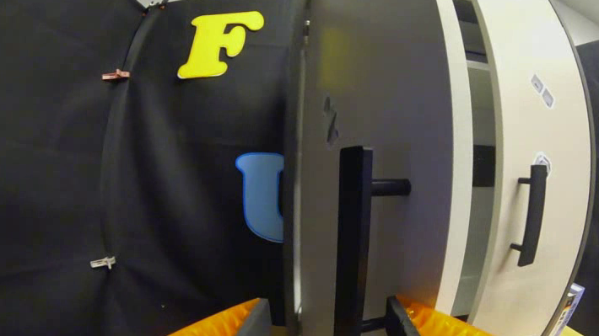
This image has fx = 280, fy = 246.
distance from camera to pixel (255, 9)? Answer: around 84.4cm
i need the depth for pixel (306, 184) Answer: around 33.9cm
how far apart pixel (339, 9) and pixel (249, 283) Answer: around 91.3cm
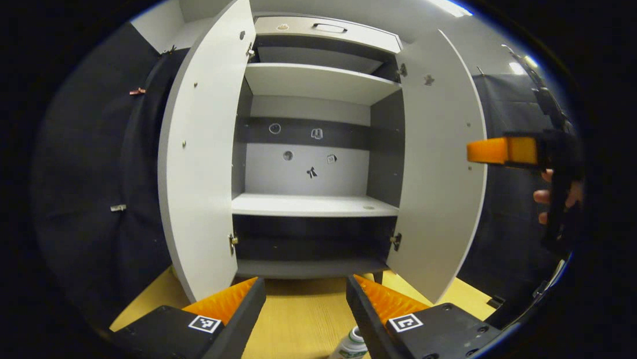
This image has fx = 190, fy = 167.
distance from camera to pixel (423, 209)? Answer: around 40.0cm
i need the depth for the cabinet at (314, 154) Answer: around 72.5cm
how far apart pixel (464, 190) and the cabinet at (314, 154) Answer: around 55.0cm
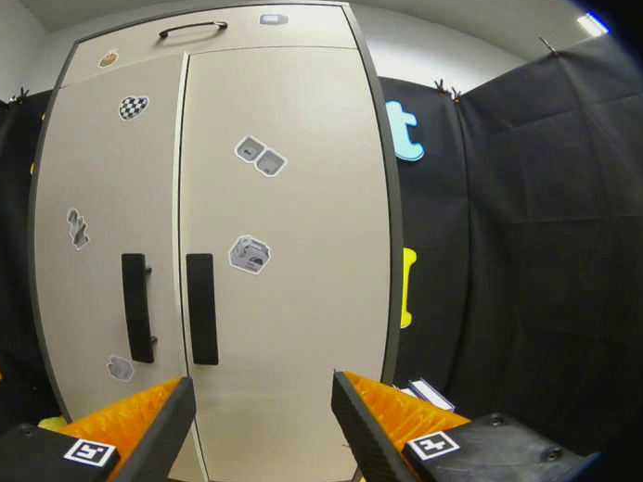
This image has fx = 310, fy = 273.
distance from camera to pixel (203, 305)? Answer: around 27.8cm
i need the depth for the top drawer at (215, 30) Answer: around 33.7cm
how far apart the top drawer at (215, 30) and pixel (426, 298) Answer: around 101.7cm
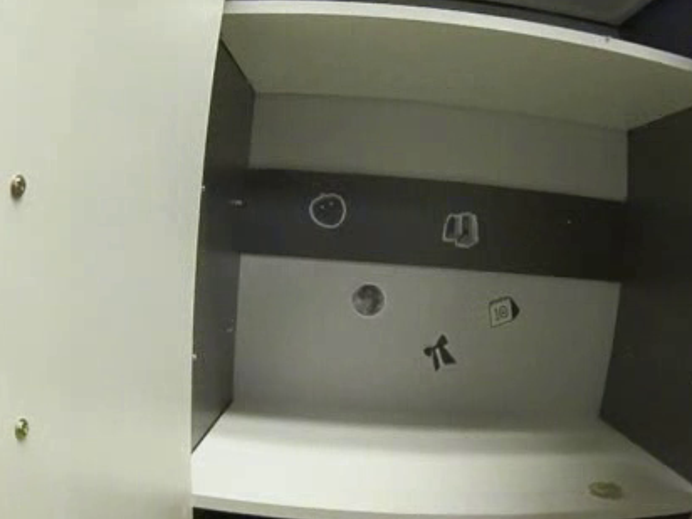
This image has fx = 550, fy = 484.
distance from camera to pixel (635, 511)? Answer: around 38.9cm
i need the depth for pixel (204, 281) Answer: around 47.6cm
how far apart pixel (343, 20) and pixel (266, 234) Answer: around 32.9cm
